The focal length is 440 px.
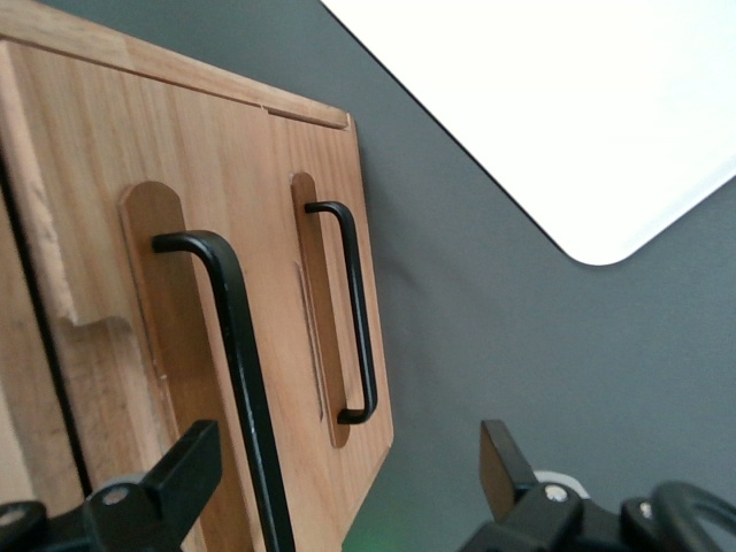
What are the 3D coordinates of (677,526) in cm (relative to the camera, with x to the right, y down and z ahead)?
(5.8, 4.8, 8.4)

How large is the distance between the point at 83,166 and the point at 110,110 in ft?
0.09

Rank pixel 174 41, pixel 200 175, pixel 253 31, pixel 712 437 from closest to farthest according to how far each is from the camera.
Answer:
1. pixel 200 175
2. pixel 712 437
3. pixel 253 31
4. pixel 174 41

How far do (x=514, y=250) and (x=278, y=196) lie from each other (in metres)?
0.22

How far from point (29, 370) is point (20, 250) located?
0.04 m

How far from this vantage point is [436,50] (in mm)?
380

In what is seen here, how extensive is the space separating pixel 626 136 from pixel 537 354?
200 millimetres

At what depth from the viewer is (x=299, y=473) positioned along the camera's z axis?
27.4cm

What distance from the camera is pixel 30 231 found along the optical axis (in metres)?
0.14

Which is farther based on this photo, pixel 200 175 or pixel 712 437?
pixel 712 437

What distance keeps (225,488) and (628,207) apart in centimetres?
35.2

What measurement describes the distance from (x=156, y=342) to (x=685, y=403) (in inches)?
16.41

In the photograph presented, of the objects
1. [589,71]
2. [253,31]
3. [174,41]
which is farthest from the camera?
[174,41]

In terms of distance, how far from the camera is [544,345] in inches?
16.01

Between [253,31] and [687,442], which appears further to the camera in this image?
[253,31]

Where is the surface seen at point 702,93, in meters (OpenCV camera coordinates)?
(0.245, -0.136, 0.327)

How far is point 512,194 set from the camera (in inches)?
15.15

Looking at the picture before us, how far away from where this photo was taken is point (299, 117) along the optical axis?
317 millimetres

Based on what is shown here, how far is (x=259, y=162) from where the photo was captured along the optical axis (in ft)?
0.84

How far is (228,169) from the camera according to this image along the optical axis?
22.6 cm

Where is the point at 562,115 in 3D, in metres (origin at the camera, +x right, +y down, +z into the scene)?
(0.155, -0.132, 0.360)

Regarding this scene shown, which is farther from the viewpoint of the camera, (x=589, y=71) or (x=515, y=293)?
(x=515, y=293)

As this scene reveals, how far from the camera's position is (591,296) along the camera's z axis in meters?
0.38
